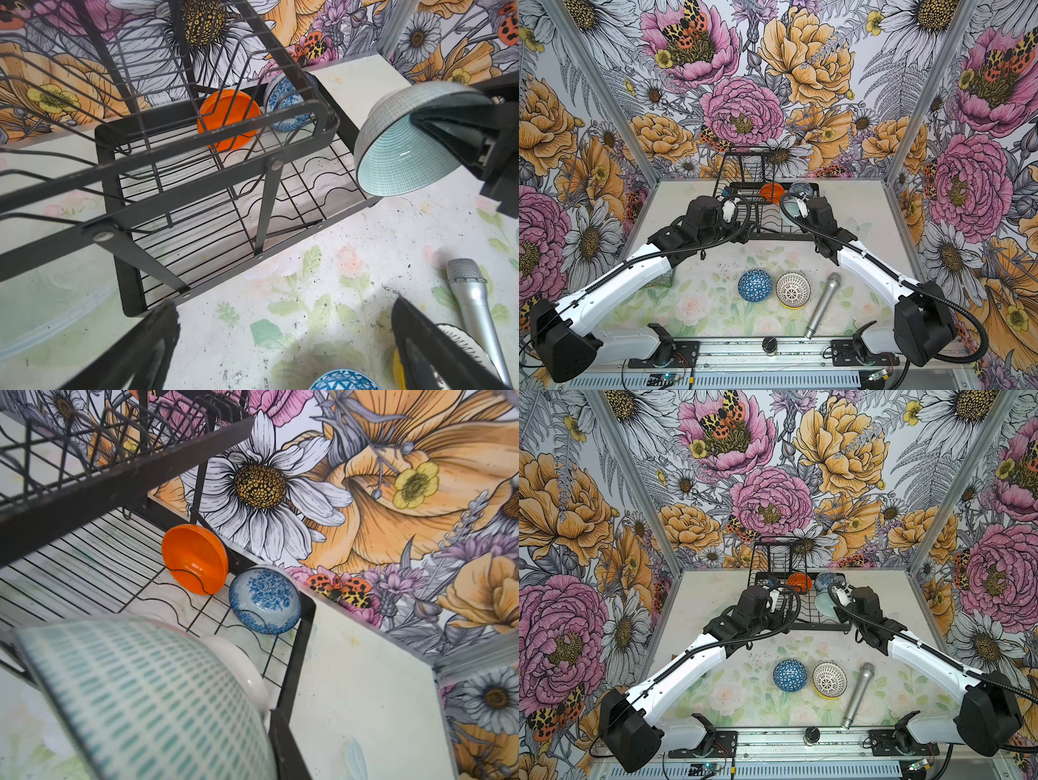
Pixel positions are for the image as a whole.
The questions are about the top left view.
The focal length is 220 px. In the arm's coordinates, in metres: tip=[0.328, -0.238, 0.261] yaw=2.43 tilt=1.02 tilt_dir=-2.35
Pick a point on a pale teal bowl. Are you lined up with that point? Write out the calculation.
Pale teal bowl: at (396, 158)
Going straight down, the gripper lands at: (262, 327)
Gap right in the picture ≈ 0.129 m
Gap up in the picture ≈ 0.140 m
Picture right, in the arm's axes = (cos(yaw), sin(yaw)) = (cos(2.43), sin(2.43)) = (-0.757, 0.653)
Picture up, in the arm's axes = (-sin(yaw), cos(yaw)) = (-0.653, -0.757)
Move = gap right × picture right + gap up × picture up = 0.129 × (-0.757, 0.653) + 0.140 × (-0.653, -0.757) = (-0.189, -0.022) m
New position = tip + move = (0.328, -0.238) + (-0.189, -0.022) = (0.139, -0.260) m
Distance to move = √((-0.189)² + (-0.022)²) = 0.190 m
Lined up (within 0.02 m)? 0.190 ≥ 0.02, so no
